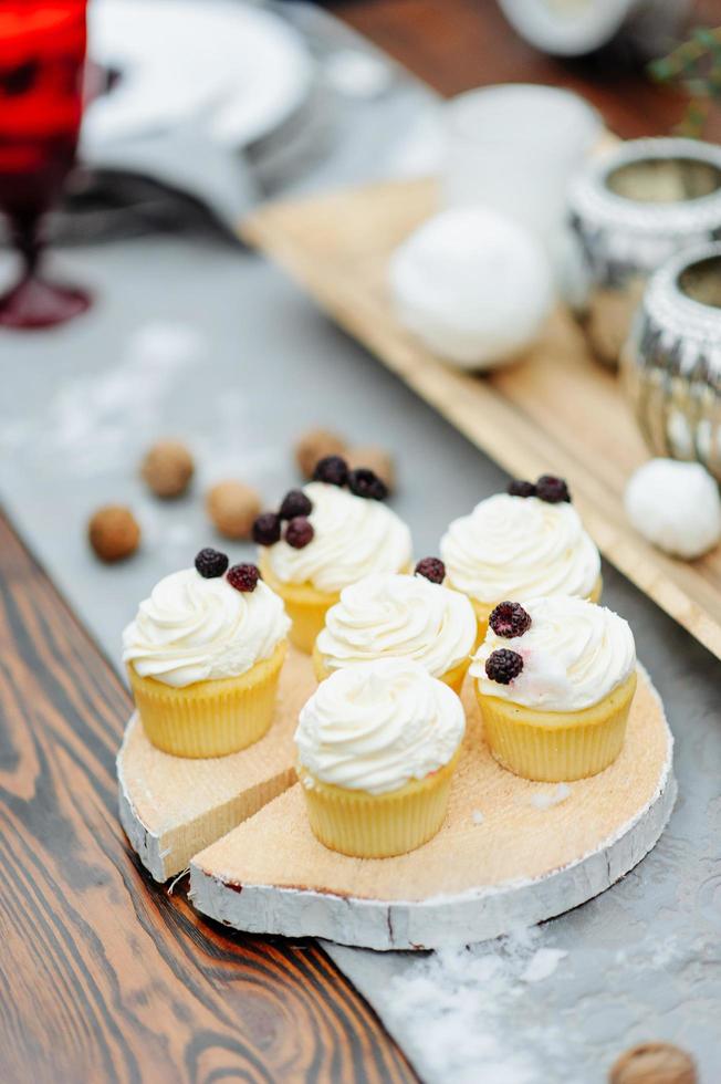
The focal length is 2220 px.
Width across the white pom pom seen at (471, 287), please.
8.5 cm
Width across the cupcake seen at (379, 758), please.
6.3 cm
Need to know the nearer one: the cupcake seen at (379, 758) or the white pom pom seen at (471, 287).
the cupcake
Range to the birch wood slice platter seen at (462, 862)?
87.8 cm
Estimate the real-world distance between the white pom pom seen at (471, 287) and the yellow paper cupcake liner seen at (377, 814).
39.0 cm
